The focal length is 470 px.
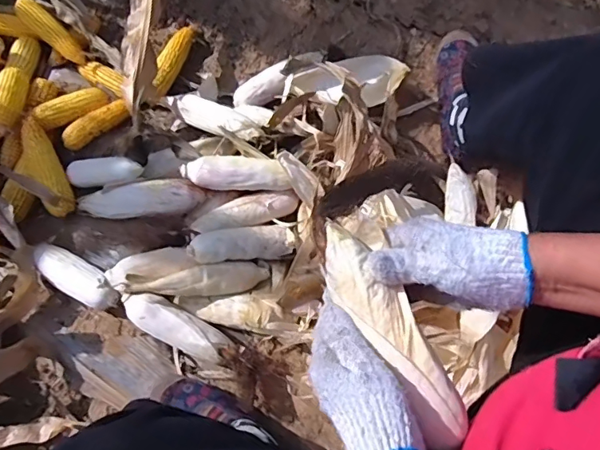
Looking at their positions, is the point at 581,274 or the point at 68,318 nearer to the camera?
the point at 581,274

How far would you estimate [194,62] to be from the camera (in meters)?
1.008

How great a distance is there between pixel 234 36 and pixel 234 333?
0.622 m

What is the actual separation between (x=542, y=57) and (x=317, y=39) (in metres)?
0.488

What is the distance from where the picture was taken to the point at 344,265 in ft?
1.255

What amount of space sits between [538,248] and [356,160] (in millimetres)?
385

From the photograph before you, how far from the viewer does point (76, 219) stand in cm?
83.6

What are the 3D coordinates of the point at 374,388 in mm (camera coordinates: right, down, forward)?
(53, 117, 344)

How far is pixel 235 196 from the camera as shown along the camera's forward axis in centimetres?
81.2

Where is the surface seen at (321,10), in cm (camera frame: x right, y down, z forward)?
(4.1, -42.6, 94.5)

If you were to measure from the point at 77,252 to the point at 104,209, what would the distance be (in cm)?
9.9

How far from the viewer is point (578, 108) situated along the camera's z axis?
0.456m

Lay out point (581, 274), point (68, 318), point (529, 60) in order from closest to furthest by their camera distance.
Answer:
1. point (581, 274)
2. point (529, 60)
3. point (68, 318)

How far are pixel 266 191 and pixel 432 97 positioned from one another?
1.190 ft

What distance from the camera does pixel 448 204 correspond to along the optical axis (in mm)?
814

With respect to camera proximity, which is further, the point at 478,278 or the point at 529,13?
the point at 529,13

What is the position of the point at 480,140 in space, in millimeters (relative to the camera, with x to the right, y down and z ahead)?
(253, -118, 687)

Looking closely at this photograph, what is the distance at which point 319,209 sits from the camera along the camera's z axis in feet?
1.329

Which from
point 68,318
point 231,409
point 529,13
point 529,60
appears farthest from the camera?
point 529,13

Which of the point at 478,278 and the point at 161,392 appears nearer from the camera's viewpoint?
the point at 478,278

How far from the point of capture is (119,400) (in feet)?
2.416

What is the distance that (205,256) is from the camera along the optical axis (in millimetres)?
745

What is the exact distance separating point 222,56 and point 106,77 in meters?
0.239
